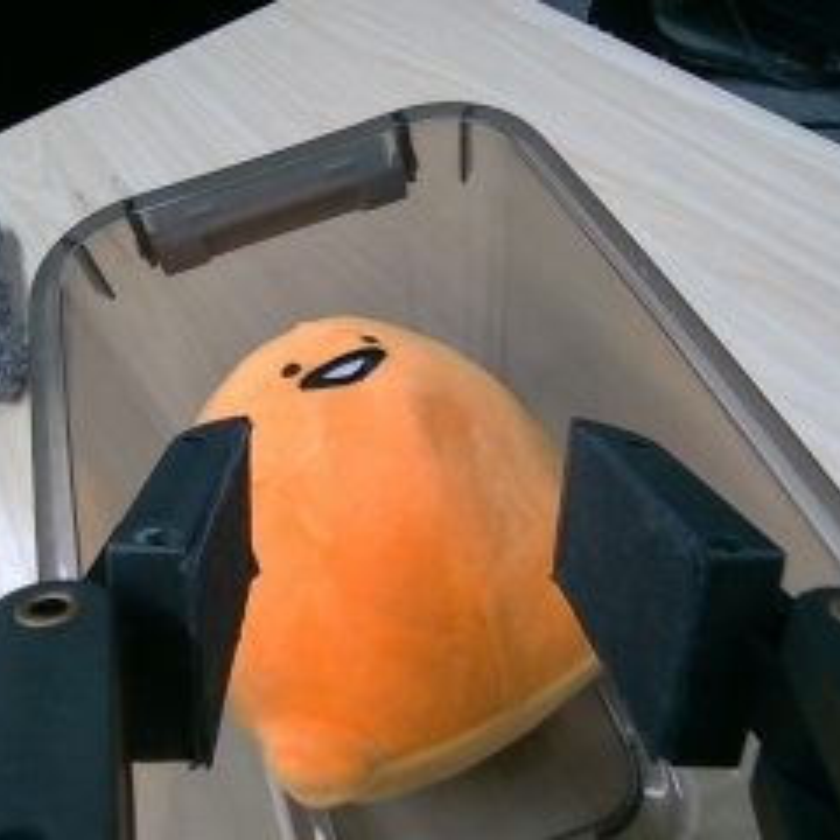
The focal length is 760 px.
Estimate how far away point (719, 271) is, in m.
0.360
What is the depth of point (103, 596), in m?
0.068
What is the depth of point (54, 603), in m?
0.067
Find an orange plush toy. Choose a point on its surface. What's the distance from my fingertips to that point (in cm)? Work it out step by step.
Where the fingertips would meet: pixel (392, 464), depth ~ 11.2 cm
Orange plush toy: pixel (397, 526), depth ~ 18.8 cm
Ahead = object depth - fingertip depth = 18.8 - 11.2 = 7.6 cm
Right of the fingertips ~ 0.7 cm
Down from the fingertips ~ 2.0 cm
Straight-line distance = sqrt(ahead**2 + right**2 + down**2) = sqrt(7.6**2 + 0.7**2 + 2.0**2) = 7.9 cm
